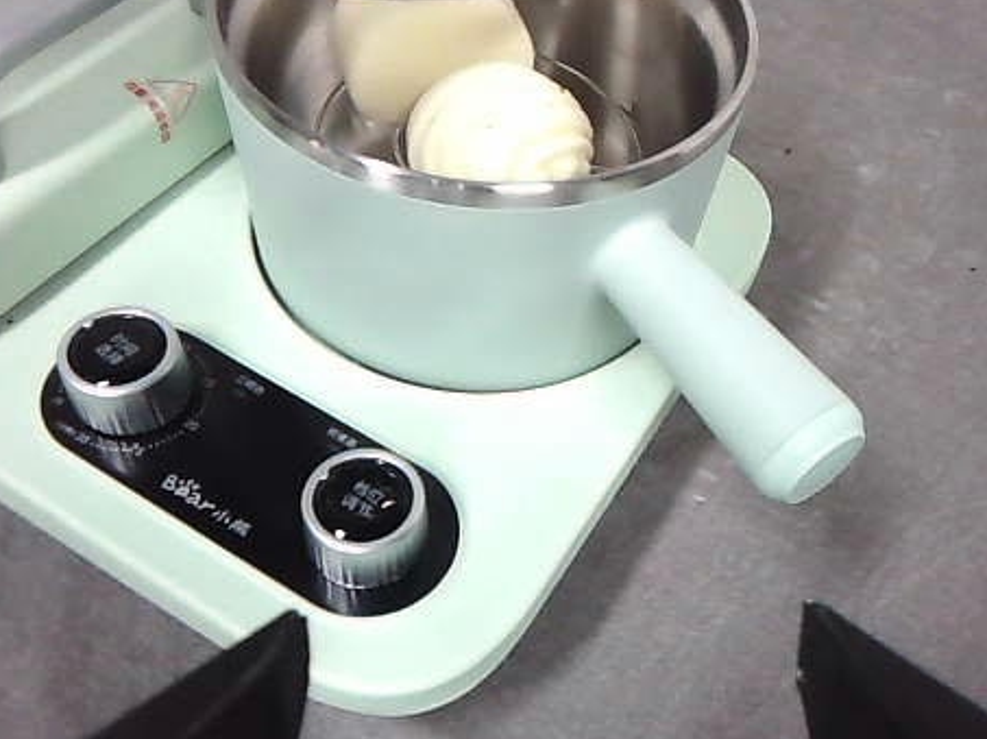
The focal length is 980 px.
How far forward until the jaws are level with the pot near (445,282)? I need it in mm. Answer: 156 millimeters.
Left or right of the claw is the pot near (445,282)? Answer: Left.
